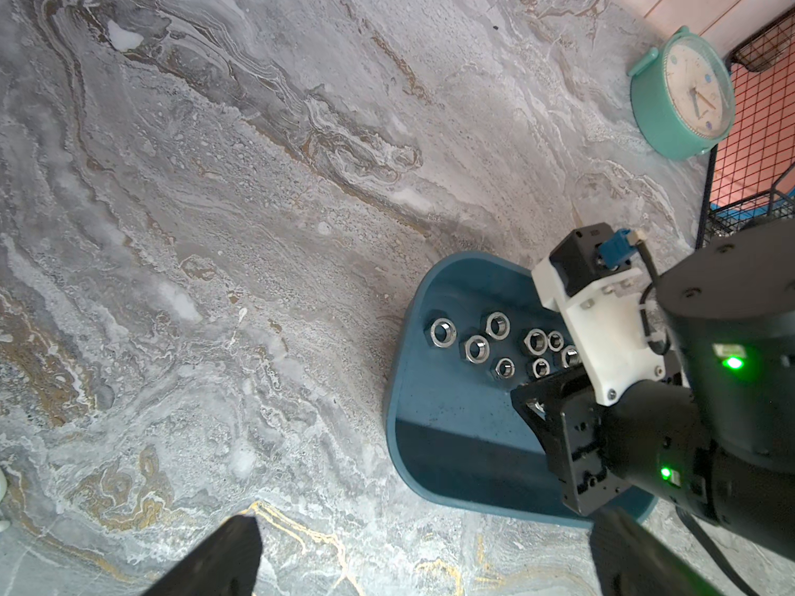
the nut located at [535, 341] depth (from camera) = 33.6 centimeters.
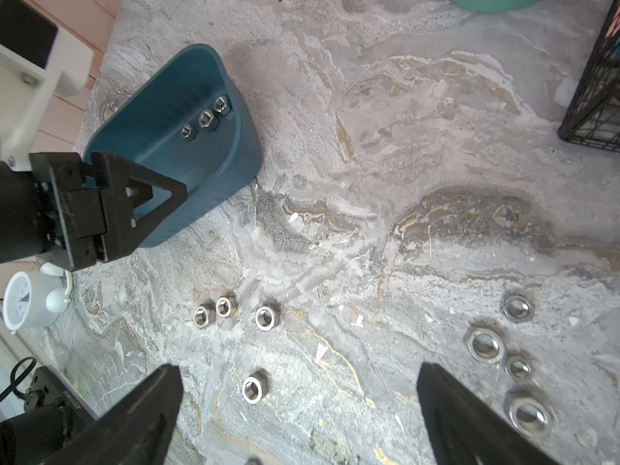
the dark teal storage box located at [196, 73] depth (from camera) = 32.7 centimeters.
